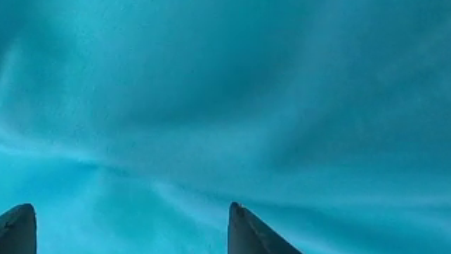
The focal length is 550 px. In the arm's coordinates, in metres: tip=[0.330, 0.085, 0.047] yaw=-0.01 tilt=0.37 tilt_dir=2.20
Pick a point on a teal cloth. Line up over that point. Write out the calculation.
Teal cloth: at (127, 25)
Going straight down, the gripper lands at: (154, 157)
Offset right in the picture ≈ -0.008 m
Offset up in the picture ≈ 0.042 m
Picture right, in the arm's axes = (cos(yaw), sin(yaw)) = (cos(-0.01), sin(-0.01)) = (1.000, -0.010)
Picture up, in the arm's axes = (-sin(yaw), cos(yaw)) = (0.010, 1.000)
Move = offset right * picture right + offset up * picture up = -0.008 * (1.000, -0.010) + 0.042 * (0.010, 1.000) = (-0.008, 0.042) m
Goal = tip + move = (0.330, 0.085) + (-0.008, 0.042) = (0.322, 0.127) m
Length of the move = sqrt((-0.008)^2 + 0.042^2) = 0.043 m
Lined up before moving (within 0.02 m)? 0.043 >= 0.02, so no
